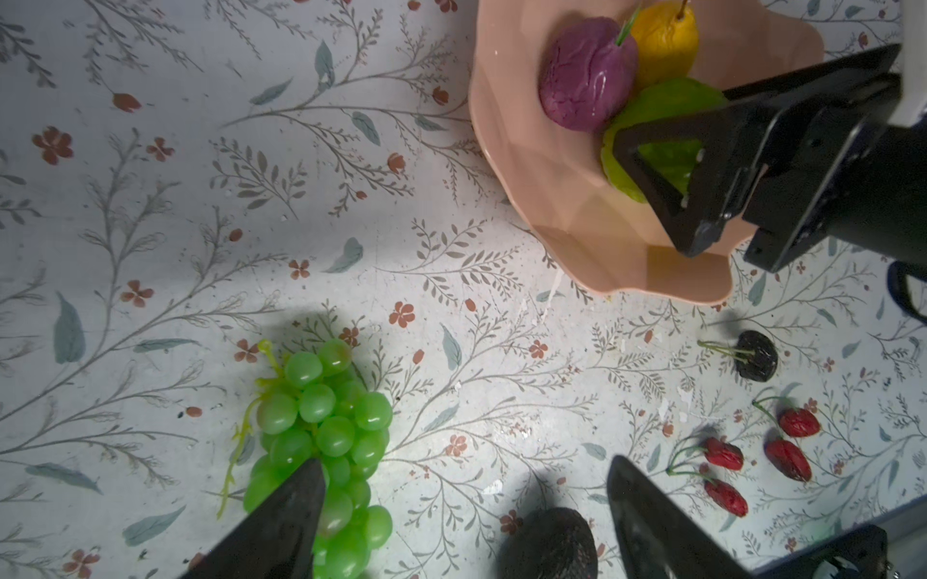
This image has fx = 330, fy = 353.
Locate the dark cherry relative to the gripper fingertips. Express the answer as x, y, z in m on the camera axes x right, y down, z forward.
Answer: 0.241, 0.000, 0.172
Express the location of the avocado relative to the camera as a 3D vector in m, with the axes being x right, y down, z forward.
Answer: 0.057, 0.157, 0.216
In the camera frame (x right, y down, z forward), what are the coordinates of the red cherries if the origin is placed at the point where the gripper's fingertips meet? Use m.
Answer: 0.298, 0.093, 0.200
